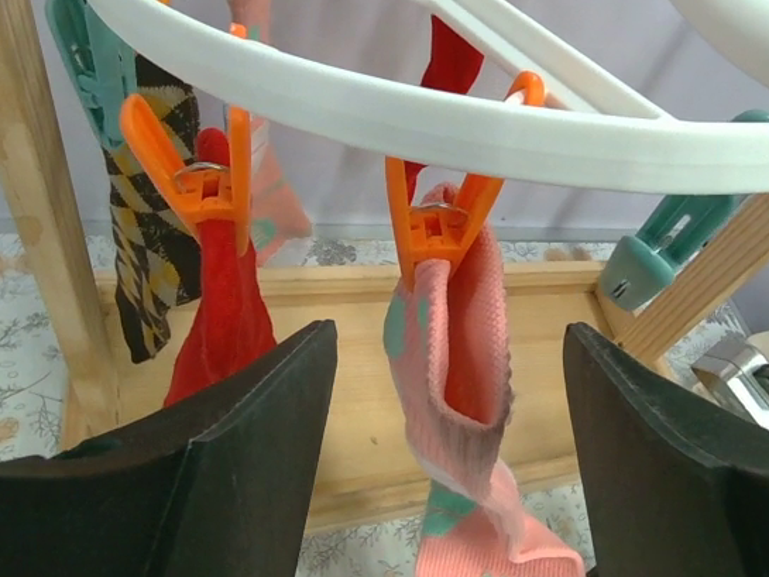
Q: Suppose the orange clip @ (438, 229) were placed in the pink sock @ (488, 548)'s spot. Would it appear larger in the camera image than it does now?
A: no
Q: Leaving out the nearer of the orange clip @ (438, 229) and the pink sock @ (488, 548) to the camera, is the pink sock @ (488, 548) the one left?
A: yes
